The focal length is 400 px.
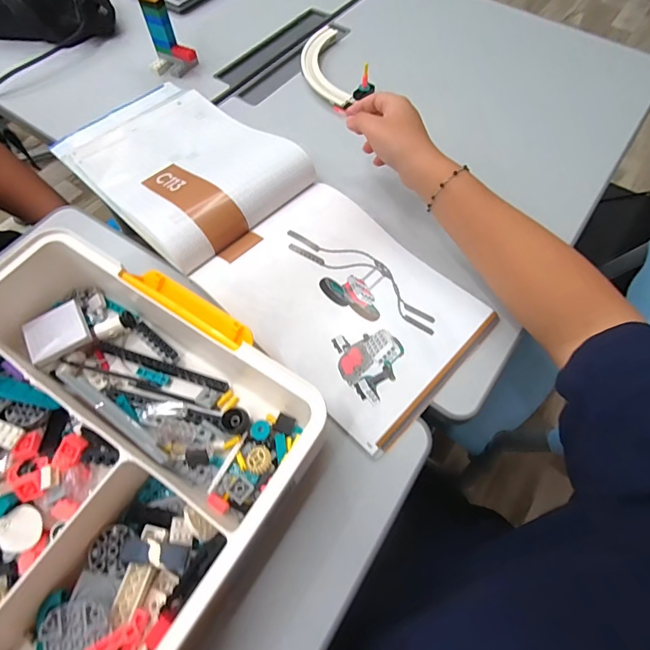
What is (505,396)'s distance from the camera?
624mm

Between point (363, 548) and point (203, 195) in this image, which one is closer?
point (363, 548)

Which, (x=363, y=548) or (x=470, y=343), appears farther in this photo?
(x=470, y=343)

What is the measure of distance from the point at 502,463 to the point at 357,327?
0.731 meters

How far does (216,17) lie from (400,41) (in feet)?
1.037

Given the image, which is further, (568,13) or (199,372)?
(568,13)

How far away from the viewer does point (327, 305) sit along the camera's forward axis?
404 mm

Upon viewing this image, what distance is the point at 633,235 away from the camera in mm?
1382

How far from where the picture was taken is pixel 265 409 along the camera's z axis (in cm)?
34.4

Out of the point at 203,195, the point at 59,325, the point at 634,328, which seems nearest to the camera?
the point at 634,328

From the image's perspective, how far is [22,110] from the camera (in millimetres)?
561

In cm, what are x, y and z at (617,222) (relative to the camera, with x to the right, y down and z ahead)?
(103.1, -35.9, 139.6)

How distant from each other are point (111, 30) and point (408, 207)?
0.599 meters

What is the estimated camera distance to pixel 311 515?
12.72 inches

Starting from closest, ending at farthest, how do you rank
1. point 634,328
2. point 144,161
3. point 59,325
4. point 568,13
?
point 634,328
point 59,325
point 144,161
point 568,13

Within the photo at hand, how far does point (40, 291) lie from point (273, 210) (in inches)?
9.53

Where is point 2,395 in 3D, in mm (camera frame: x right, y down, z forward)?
(-267, 59, 328)

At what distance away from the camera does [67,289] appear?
0.385 m

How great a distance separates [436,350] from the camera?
383mm

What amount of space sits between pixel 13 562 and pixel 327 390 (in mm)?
271

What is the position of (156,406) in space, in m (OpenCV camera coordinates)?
(-0.147, 0.071, 0.346)

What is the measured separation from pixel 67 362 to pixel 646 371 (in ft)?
1.478

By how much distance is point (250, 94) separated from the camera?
57.2cm
